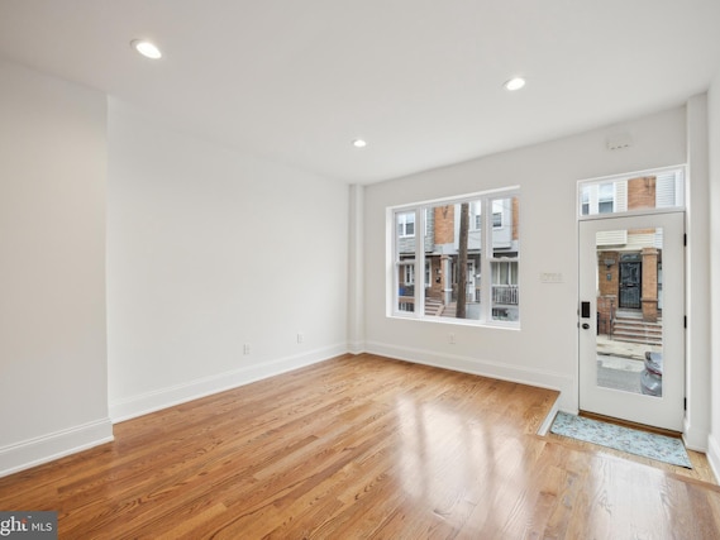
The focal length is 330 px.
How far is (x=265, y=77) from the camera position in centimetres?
252

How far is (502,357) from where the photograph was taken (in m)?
3.98

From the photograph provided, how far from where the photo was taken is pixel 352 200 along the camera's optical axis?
17.9 feet

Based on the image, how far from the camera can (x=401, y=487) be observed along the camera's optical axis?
2.06 meters

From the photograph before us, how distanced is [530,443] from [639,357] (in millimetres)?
1551

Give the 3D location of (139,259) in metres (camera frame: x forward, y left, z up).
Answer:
(3.24, 2.09, 0.10)

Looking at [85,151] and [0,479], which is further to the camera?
[85,151]

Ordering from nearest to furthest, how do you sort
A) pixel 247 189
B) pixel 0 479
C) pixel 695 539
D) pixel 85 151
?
pixel 695 539, pixel 0 479, pixel 85 151, pixel 247 189

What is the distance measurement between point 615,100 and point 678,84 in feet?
1.31

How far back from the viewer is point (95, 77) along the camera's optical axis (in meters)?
2.57

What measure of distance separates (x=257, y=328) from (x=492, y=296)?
305cm

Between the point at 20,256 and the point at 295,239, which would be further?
the point at 295,239

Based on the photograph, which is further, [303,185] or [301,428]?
[303,185]

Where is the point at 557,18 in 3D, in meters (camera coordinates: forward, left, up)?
(1.85, -1.14, 1.45)

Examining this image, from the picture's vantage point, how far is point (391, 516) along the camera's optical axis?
181 cm

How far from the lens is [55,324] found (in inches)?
100

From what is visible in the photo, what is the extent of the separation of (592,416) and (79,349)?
15.4ft

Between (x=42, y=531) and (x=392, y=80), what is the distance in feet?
11.5

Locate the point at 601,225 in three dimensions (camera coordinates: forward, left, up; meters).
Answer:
(3.25, -2.47, 0.45)

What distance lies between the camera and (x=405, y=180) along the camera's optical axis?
501cm

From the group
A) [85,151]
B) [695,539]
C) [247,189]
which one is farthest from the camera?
[247,189]

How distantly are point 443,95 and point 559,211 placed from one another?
191 centimetres

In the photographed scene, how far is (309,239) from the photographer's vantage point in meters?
4.86
